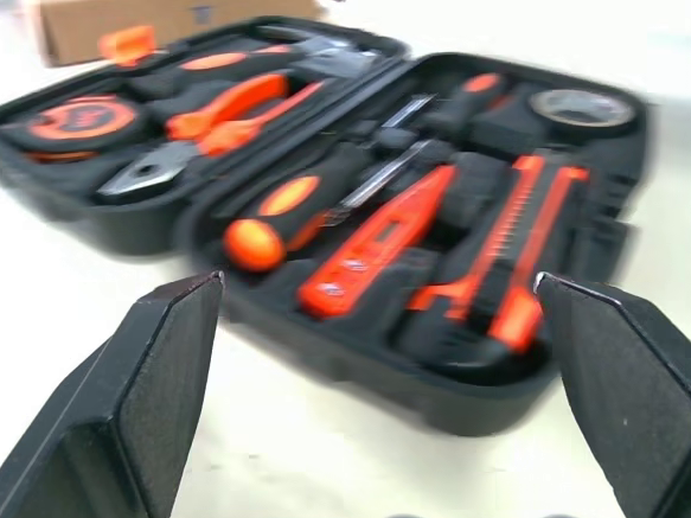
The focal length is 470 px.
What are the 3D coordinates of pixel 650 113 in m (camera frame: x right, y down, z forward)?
(0.167, -0.080, 0.254)

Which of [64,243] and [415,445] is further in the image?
[64,243]

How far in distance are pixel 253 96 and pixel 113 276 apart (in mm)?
134

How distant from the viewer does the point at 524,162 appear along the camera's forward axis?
0.724 ft

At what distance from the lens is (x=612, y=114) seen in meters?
0.25

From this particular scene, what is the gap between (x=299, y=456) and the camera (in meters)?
0.14

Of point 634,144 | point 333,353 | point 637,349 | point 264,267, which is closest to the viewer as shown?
point 637,349

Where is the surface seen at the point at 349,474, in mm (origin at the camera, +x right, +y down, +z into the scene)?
(1, 62, 133)

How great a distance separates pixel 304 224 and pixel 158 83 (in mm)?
156

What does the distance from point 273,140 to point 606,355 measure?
0.18 metres

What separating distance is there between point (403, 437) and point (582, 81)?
244mm

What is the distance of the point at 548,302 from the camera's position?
101 mm

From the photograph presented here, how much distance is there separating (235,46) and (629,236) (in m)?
0.28

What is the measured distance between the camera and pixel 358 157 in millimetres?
221

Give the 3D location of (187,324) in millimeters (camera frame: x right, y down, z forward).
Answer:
(-28, 12, 82)

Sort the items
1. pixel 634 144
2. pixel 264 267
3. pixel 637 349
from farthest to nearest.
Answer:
1. pixel 634 144
2. pixel 264 267
3. pixel 637 349

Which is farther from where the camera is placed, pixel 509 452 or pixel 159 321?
pixel 509 452

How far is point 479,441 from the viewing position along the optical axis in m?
0.14

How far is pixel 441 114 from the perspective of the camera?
0.25m

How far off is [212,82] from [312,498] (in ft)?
0.80

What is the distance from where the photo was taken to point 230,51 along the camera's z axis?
1.057 ft

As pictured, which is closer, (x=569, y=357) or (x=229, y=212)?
(x=569, y=357)

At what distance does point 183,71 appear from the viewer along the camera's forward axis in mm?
283
